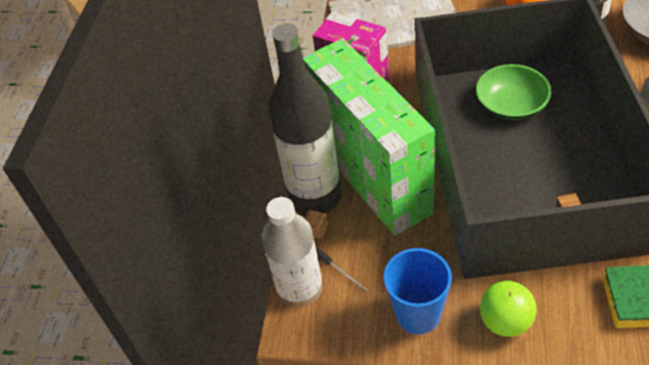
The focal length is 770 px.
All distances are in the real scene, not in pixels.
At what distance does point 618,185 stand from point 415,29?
0.363 metres

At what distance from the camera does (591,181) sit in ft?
3.487

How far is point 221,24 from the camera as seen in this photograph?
1.253 m

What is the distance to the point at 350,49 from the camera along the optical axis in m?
1.031

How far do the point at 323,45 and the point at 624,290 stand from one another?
1.692 ft

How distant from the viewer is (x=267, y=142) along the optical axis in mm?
1592

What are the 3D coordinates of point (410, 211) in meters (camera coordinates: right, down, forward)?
(0.114, 0.039, 1.023)

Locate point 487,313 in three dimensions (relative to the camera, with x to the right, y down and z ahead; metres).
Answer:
(0.192, 0.153, 0.909)

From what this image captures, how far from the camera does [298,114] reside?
92.8 centimetres

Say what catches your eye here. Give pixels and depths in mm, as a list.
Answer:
- bottle (302, 129): 941 mm
- cup (417, 286): 965 mm

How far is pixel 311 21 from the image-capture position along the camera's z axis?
2.792m

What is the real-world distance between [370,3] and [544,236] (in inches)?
23.22

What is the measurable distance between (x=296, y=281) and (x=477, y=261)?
22.6 cm

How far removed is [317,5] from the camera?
2844 millimetres

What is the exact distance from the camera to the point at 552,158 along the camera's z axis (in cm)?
109.6
